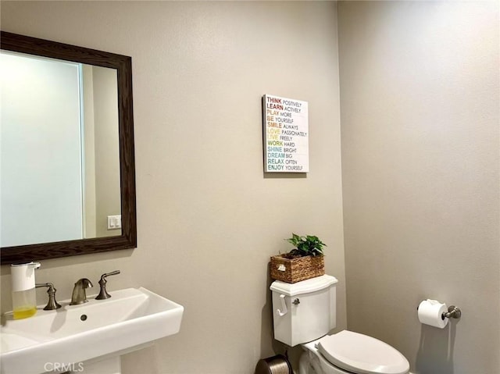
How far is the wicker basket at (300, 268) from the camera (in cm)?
192.6
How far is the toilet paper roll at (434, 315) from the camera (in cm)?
179.0
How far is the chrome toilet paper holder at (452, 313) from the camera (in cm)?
179.4
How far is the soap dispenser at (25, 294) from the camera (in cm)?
119.5
